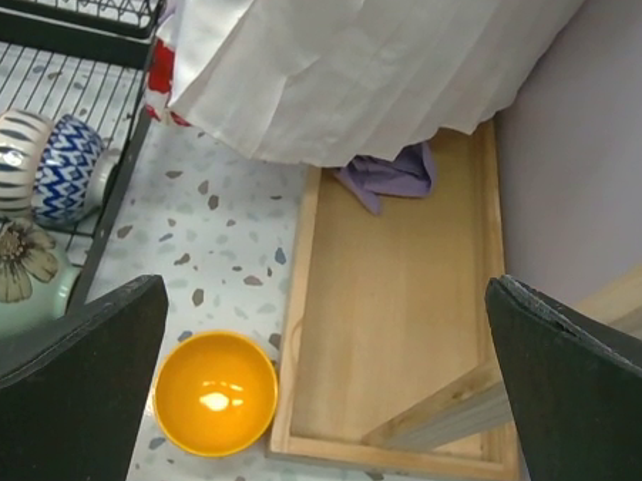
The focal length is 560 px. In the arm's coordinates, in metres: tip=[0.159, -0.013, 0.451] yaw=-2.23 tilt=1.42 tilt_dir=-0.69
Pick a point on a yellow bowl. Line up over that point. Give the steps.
Yellow bowl: at (214, 390)
Going straight down, the gripper lands at: (247, 472)
Error right in the image ≈ -0.037 m
Error up in the image ≈ 0.069 m
Image right, in the arm's axes = (cos(yaw), sin(yaw)) = (cos(-2.23), sin(-2.23)) = (-0.612, -0.790)
Image up, in the arm's axes = (-sin(yaw), cos(yaw)) = (0.790, -0.612)
Move = error right · image right + error up · image up = -0.037 · (-0.612, -0.790) + 0.069 · (0.790, -0.612) = (0.077, -0.013) m
Target = tip + move = (0.159, -0.013) + (0.077, -0.013) = (0.236, -0.026) m
Length of the move = √(0.077² + (-0.013)²) = 0.078 m
Lined up already (within 0.02 m)? 0.078 ≥ 0.02, so no
